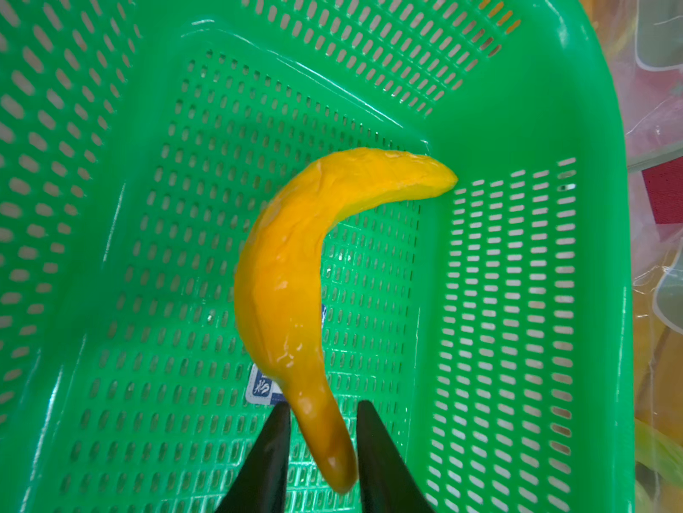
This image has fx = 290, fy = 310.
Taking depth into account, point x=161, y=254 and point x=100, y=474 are 9.1cm apart.
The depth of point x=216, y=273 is 14.5cm.
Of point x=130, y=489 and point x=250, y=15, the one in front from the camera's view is point x=130, y=489.
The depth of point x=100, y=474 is 11.8cm.
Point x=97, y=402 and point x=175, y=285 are 5.4cm apart.
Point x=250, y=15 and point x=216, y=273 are 12.9cm apart.
